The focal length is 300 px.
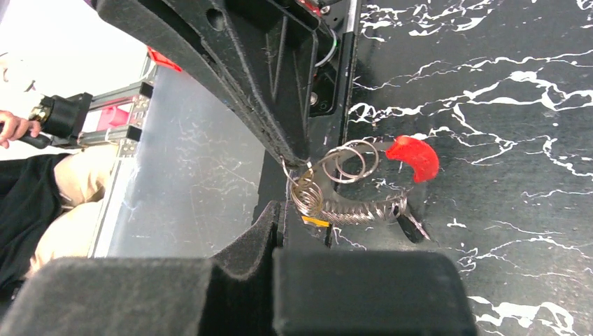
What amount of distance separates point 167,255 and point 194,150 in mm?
190

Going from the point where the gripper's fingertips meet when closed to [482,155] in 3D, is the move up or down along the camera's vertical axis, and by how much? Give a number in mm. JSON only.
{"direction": "up", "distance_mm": 33}

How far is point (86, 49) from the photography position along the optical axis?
100.5cm

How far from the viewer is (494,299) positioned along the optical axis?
26.2 cm

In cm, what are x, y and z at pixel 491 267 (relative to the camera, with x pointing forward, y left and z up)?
(26.9, -17.4, -8.6)

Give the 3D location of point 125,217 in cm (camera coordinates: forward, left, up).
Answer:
(63.0, 35.9, -9.7)

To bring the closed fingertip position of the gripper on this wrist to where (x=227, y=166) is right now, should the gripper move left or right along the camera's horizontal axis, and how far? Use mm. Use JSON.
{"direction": "left", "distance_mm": 105}

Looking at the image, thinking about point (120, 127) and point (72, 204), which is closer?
point (120, 127)

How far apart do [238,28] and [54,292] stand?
5.77 inches

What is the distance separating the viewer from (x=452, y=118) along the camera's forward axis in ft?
1.056

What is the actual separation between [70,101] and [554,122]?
1064mm

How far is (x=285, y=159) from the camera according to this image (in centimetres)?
15.8

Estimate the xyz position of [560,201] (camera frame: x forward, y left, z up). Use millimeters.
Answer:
(256, -225, -26)

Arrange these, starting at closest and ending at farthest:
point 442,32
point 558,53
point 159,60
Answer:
point 558,53, point 442,32, point 159,60

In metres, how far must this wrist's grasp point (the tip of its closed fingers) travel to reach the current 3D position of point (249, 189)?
0.310

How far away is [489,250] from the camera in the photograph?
27.3 centimetres

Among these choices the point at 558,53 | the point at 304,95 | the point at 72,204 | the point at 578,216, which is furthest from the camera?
the point at 72,204

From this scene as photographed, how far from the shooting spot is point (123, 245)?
606 mm

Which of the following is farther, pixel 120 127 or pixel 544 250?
pixel 120 127

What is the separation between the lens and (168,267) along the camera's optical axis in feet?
0.108

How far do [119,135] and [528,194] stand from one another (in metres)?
0.750

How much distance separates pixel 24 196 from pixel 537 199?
1076 mm

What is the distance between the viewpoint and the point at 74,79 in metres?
0.960

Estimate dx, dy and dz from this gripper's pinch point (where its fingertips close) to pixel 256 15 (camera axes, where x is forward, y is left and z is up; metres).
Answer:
(0.008, 0.013, 0.099)

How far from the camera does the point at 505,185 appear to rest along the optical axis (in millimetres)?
280

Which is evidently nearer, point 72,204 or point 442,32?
point 442,32

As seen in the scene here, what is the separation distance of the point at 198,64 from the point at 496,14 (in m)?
0.338
